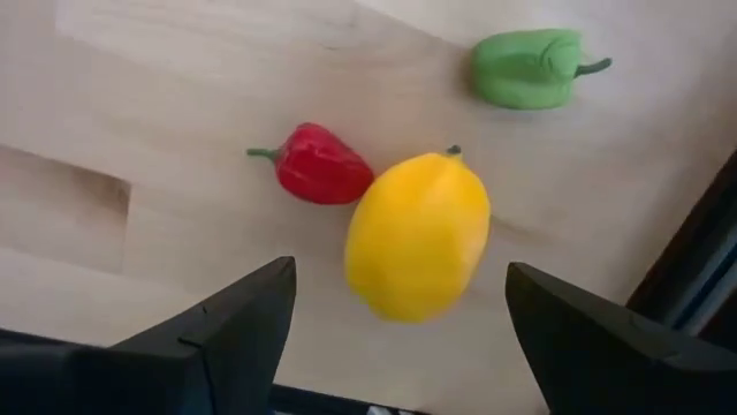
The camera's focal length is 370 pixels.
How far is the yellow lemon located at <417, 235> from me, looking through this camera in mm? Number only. 119
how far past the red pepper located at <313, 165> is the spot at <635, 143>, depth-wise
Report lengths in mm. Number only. 26
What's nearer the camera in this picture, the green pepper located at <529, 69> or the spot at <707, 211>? green pepper located at <529, 69>
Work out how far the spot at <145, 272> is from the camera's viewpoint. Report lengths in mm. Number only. 166
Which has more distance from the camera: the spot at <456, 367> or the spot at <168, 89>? spot at <456, 367>
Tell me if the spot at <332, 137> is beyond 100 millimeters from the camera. yes
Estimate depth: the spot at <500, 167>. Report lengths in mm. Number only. 158
